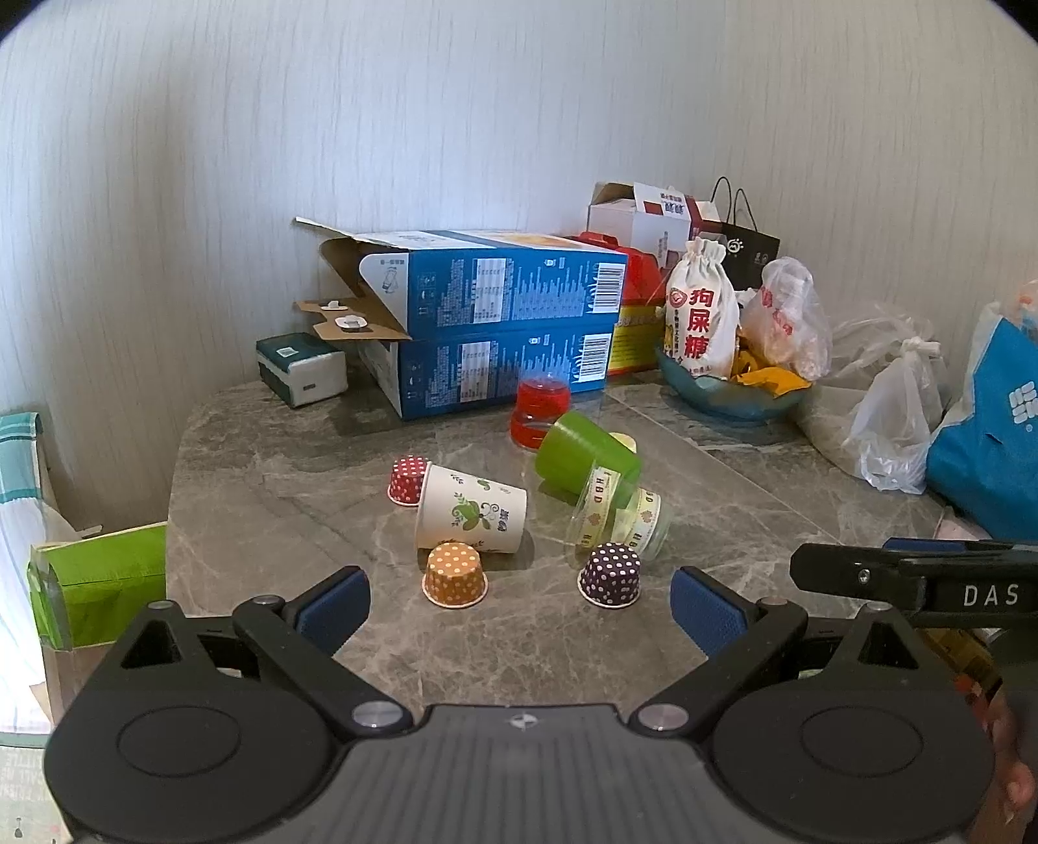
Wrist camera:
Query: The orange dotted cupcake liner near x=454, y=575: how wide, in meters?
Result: About 0.05 m.
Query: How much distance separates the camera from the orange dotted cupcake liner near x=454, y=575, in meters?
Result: About 0.32 m.
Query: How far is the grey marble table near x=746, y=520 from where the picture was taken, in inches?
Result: About 17 in.
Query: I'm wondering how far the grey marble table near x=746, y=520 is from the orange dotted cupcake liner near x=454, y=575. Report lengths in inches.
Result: About 11 in.
